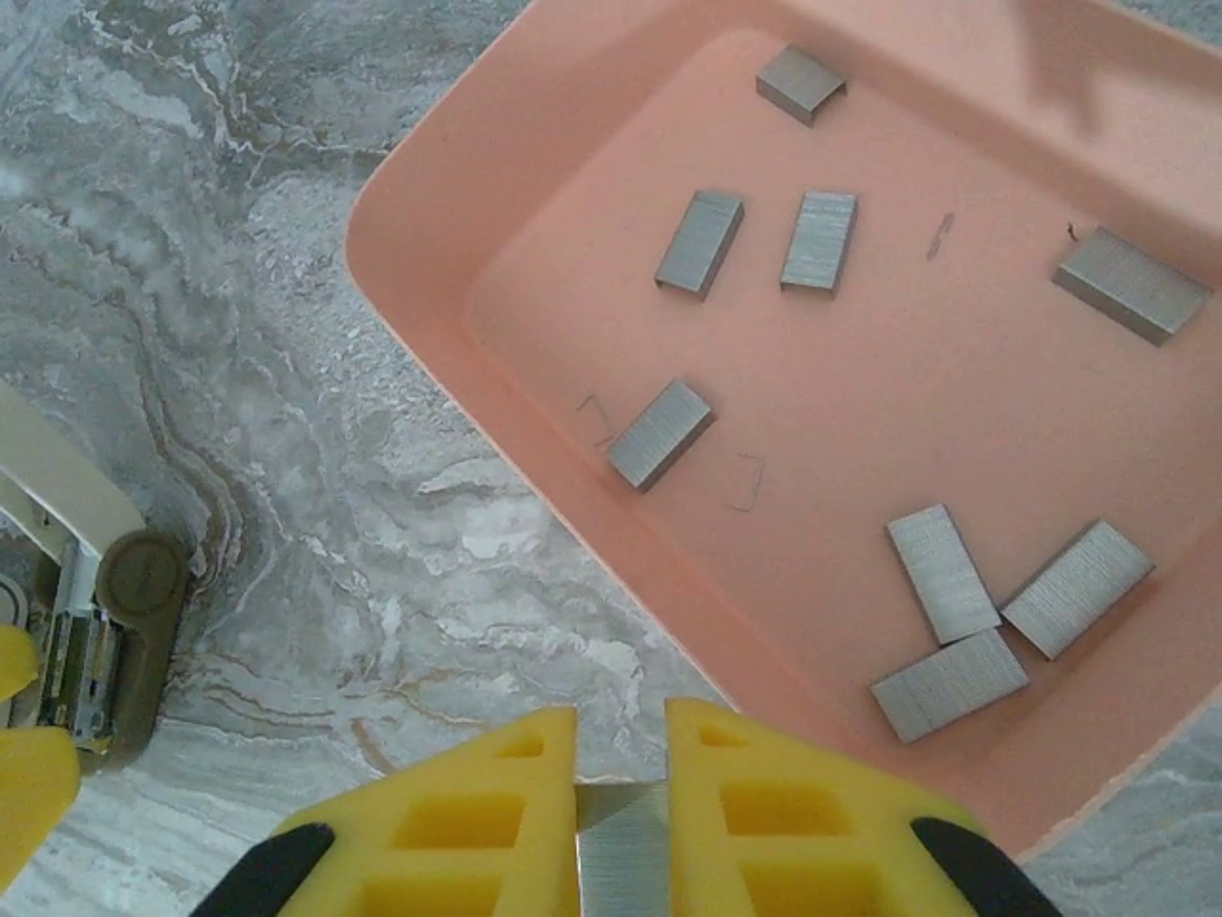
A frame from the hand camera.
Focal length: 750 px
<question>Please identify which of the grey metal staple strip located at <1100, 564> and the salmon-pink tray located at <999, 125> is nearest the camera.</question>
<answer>The grey metal staple strip, I think.</answer>
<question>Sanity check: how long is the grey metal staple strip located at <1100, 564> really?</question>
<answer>About 2.7 cm.</answer>
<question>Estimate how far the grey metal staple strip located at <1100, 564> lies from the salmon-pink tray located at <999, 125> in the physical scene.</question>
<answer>It's about 10.2 cm.</answer>
